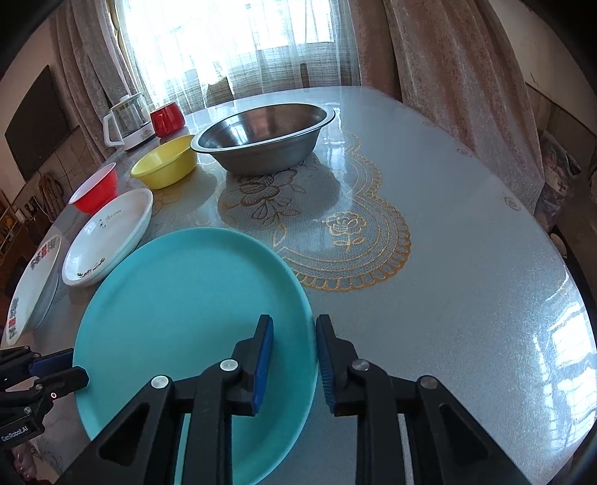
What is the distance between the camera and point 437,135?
0.30 m

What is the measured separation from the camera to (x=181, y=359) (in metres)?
0.13

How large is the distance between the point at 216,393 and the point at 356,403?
46mm

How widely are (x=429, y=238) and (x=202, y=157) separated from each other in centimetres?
34.5

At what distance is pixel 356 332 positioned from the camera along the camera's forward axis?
13.0 cm

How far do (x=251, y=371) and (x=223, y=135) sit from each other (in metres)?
0.30

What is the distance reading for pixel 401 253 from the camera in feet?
0.53

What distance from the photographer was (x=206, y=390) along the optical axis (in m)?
0.06

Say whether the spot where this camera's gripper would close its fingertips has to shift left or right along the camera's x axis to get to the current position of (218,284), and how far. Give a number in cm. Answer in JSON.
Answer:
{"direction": "left", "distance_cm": 5.5}

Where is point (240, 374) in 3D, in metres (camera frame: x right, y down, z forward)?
(-0.019, 0.041, 0.073)

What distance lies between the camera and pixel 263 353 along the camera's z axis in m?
0.09

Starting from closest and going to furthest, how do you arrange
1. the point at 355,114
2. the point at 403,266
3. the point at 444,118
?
the point at 403,266 → the point at 355,114 → the point at 444,118

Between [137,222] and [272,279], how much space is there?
8.30 inches

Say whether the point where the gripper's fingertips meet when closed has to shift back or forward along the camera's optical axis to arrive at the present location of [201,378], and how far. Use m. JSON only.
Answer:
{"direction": "back", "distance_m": 0.061}

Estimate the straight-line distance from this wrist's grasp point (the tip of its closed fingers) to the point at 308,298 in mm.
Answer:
25

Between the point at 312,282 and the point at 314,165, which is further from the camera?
the point at 314,165

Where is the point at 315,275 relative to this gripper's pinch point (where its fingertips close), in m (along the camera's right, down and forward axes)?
(0.014, -0.026, 0.031)

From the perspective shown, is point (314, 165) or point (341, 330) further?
point (314, 165)

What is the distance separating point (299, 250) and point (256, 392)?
0.12m

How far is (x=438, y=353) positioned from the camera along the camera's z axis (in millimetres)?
112

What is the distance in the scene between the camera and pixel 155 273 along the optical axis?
172 mm

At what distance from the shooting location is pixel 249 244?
0.17 meters

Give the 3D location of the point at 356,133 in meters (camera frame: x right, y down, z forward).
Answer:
(0.098, -0.198, 0.308)

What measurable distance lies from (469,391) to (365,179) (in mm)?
216

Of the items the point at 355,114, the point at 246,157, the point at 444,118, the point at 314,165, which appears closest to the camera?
the point at 246,157

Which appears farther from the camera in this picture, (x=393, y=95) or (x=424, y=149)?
(x=393, y=95)

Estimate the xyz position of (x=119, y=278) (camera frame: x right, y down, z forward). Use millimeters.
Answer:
(-162, 17, 168)
